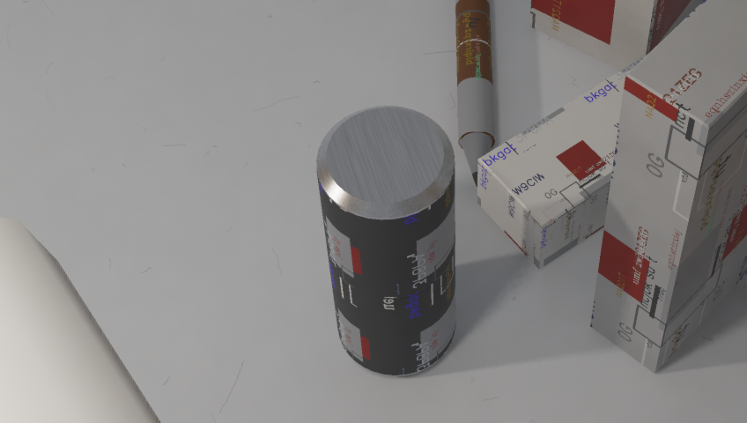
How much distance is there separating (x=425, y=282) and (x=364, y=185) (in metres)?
0.062

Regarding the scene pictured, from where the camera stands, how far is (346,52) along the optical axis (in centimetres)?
79.0

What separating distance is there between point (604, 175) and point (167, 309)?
0.208 meters

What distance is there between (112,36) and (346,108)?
0.133 meters

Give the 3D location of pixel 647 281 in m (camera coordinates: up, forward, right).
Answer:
(-0.029, 0.630, 0.112)

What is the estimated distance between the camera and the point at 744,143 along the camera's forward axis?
575 millimetres

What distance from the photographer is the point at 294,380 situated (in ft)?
2.251

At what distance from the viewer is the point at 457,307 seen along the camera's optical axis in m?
0.703

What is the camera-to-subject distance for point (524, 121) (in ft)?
2.493

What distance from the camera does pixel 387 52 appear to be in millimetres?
789

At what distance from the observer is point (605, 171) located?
0.696 m

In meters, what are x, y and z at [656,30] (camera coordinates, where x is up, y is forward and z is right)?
(0.088, 0.749, 0.138)

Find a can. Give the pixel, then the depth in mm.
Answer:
[390, 237], 587 mm

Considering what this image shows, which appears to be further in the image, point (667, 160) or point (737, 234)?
point (737, 234)

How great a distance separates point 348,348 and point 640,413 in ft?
0.428

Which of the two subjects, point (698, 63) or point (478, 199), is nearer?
point (698, 63)

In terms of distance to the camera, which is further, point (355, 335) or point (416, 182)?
point (355, 335)

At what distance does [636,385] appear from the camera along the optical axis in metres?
0.677
